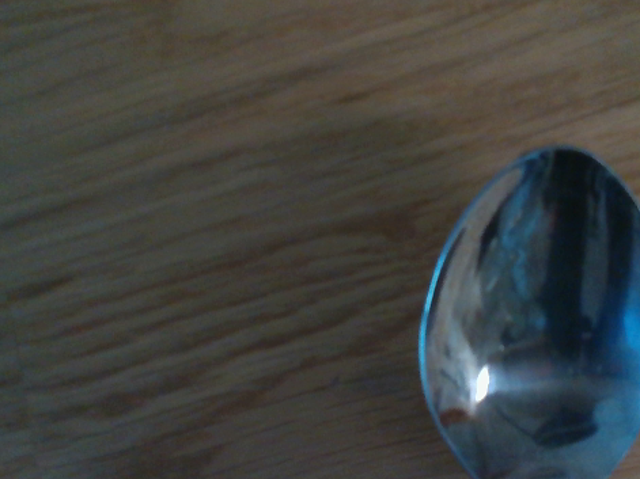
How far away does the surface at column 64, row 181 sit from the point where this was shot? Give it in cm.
17.5 cm

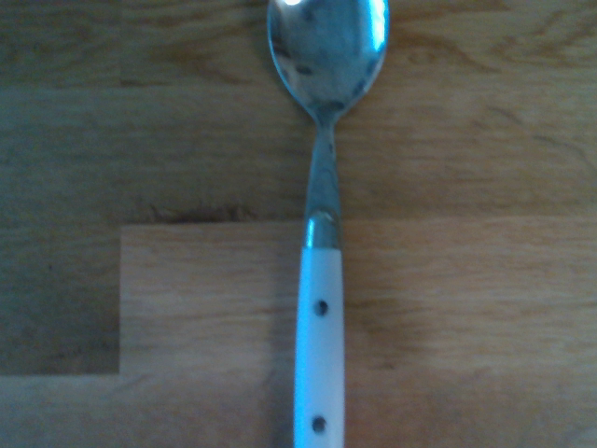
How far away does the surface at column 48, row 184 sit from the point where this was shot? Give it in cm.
21.5 cm

